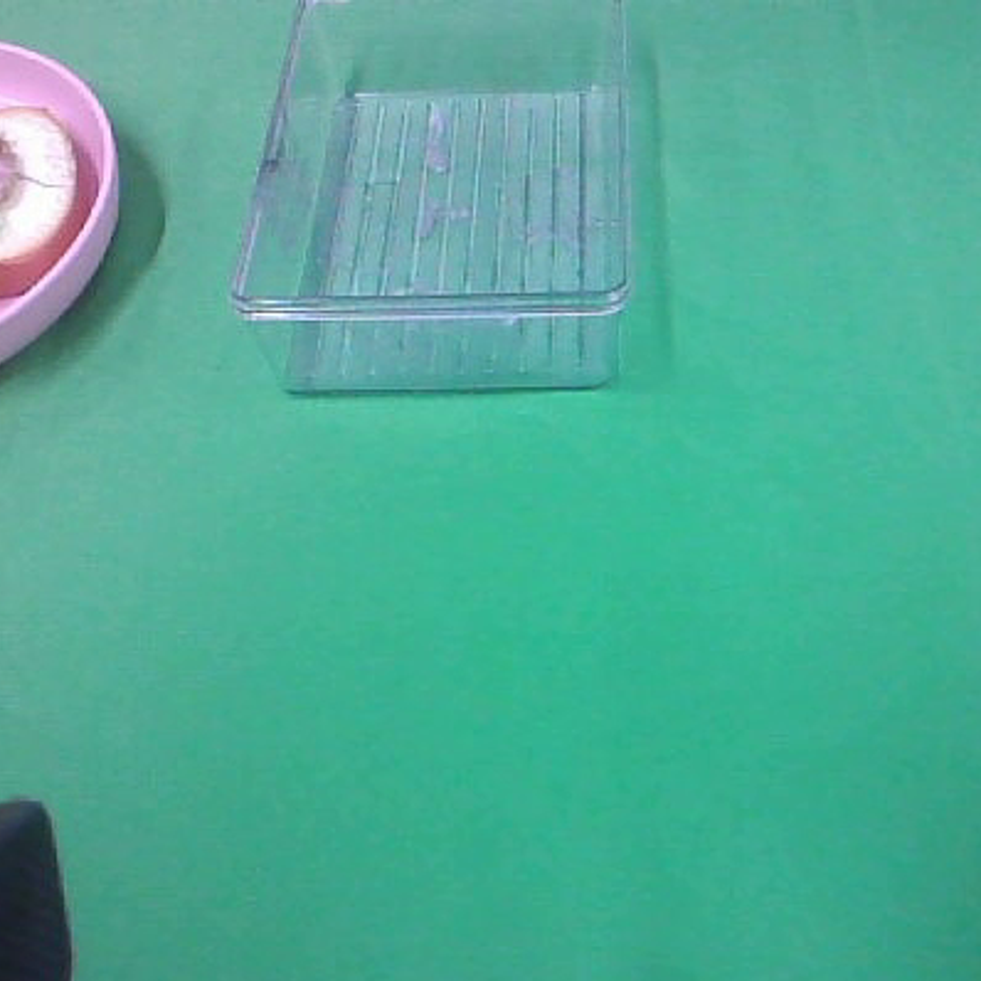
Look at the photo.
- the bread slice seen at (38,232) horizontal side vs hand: Left.
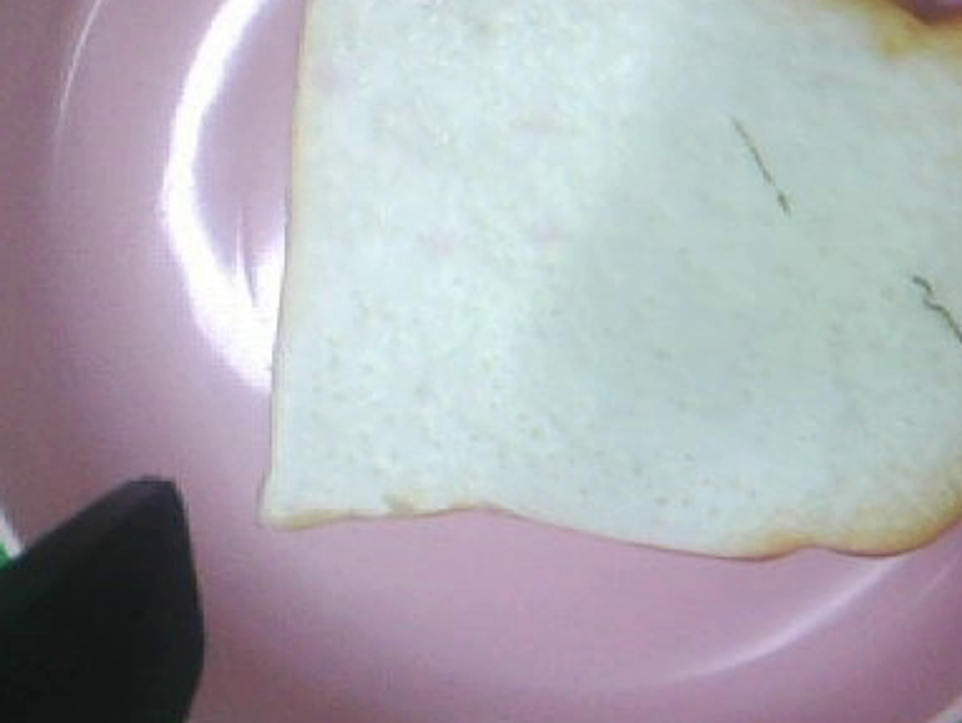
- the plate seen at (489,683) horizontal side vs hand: Left.
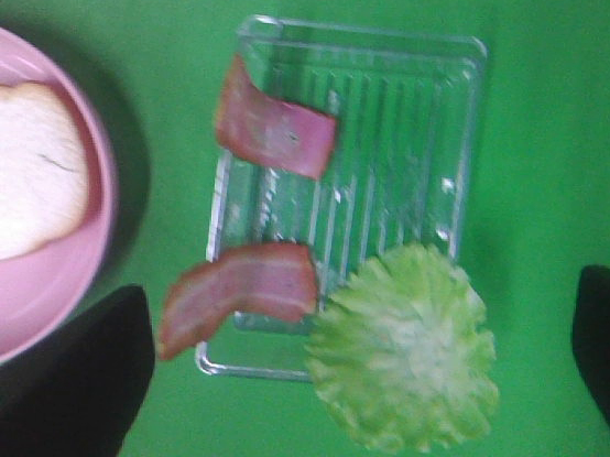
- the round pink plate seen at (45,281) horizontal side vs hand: Left.
